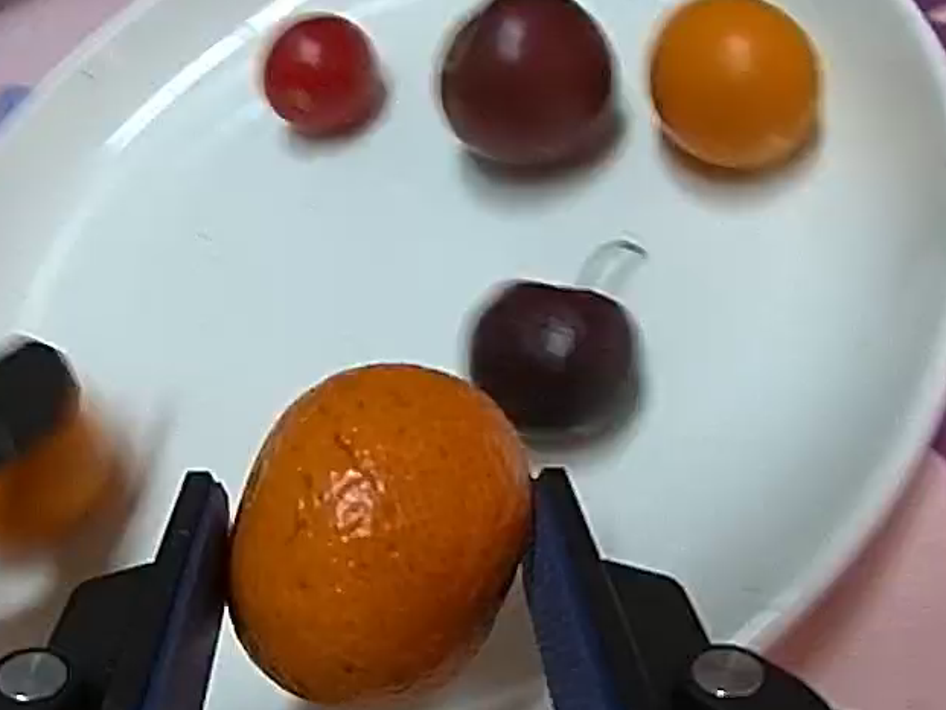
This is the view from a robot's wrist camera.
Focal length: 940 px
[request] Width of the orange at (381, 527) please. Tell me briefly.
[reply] Maybe 3.5 cm.
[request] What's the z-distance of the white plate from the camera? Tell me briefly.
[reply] Close to 24.0 cm.
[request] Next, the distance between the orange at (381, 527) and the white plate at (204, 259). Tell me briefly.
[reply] About 14.5 cm apart.
